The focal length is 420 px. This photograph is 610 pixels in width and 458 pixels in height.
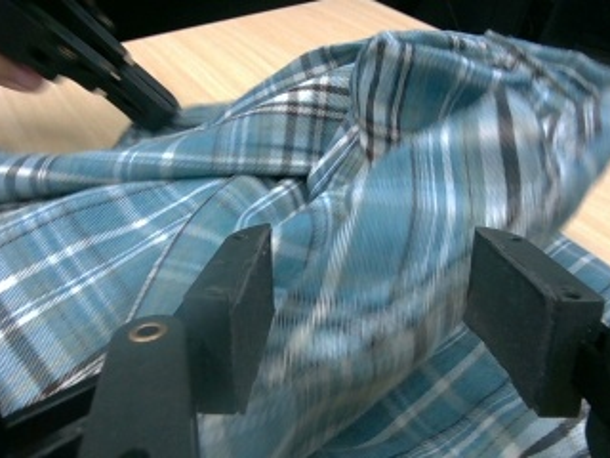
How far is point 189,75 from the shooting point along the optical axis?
39.3cm

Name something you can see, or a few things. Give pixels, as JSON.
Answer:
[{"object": "shirt", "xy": [389, 172]}]

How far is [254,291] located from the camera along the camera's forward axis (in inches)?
3.21

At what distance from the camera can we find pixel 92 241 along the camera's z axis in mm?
172

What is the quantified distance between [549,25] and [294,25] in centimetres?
139.2

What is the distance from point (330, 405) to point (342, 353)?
0.77 inches

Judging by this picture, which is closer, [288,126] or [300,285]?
[300,285]

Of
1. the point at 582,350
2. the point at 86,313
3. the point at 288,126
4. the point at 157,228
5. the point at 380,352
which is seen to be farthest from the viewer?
the point at 288,126

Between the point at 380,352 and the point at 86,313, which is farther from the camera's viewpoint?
the point at 86,313

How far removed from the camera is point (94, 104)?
35.8 cm

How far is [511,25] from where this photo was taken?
145.9cm

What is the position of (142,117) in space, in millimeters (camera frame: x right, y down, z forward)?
(-104, -72, 274)

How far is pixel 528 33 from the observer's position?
4.819 feet

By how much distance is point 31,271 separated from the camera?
0.159m

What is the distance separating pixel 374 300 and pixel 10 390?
0.373ft

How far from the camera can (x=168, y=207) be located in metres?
0.191

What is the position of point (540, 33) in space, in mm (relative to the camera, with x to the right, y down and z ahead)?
(860, -715, 1444)

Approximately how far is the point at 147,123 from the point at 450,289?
229 millimetres
